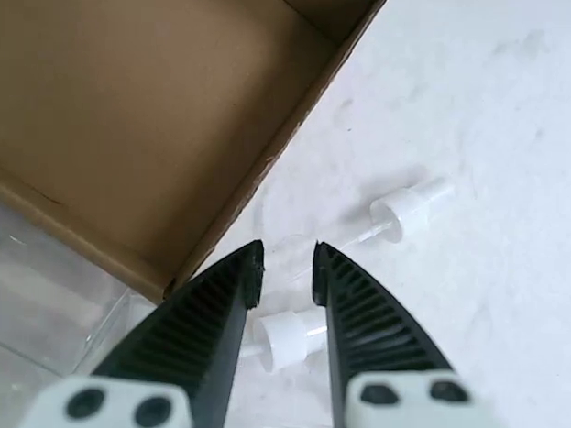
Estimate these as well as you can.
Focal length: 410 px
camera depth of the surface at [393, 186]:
24.3cm
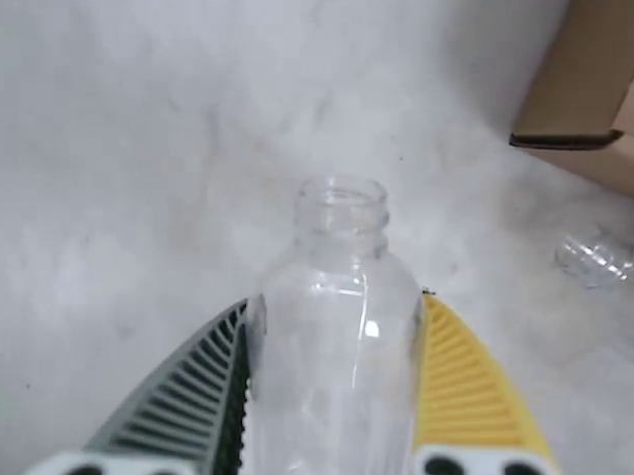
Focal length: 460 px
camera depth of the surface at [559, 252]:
17.1cm
